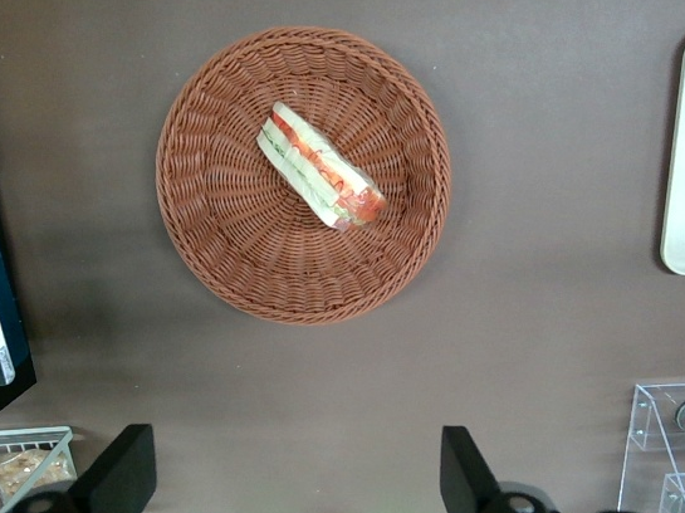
In the end effector's frame, what's the up/down move from the current aim to the basket at pixel (204, 240) in inches? Answer in a sentence. -> You need 1.2 inches up.
What is the depth gap between the gripper fingertips and the basket at pixel (204, 240), along the approach direction only in inches? Tell me briefly. -> About 14.7 inches along the axis.
How far left/right must the TCP travel to sit in line with the basket at pixel (204, 240) in inches? Tell me briefly. -> 5.1 inches left, roughly.
